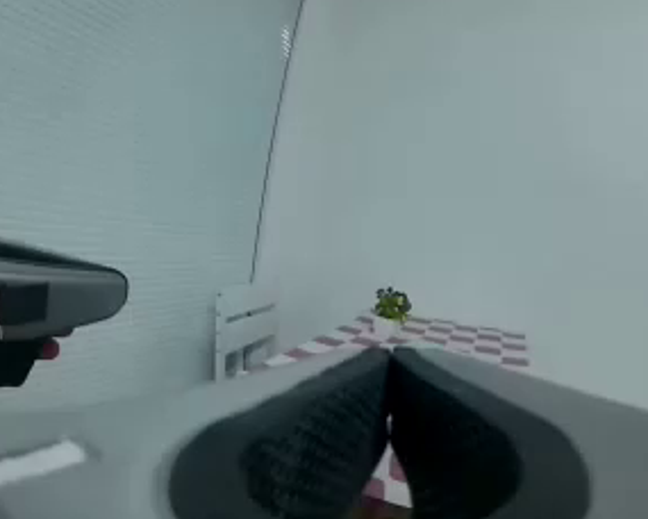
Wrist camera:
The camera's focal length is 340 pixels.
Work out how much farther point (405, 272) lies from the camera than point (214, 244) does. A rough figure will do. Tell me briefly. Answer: Point (405, 272) is 0.19 metres farther back.
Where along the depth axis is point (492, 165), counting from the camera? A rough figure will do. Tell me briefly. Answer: 1.19 metres, roughly.
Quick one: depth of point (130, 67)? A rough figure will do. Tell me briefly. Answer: I'd estimate 0.79 metres.
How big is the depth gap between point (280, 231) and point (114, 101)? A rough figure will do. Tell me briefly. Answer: I'd say 0.68 metres.
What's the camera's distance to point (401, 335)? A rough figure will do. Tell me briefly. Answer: 1.13 metres from the camera.
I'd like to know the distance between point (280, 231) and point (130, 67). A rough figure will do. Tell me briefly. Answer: Best guess: 0.84 metres.
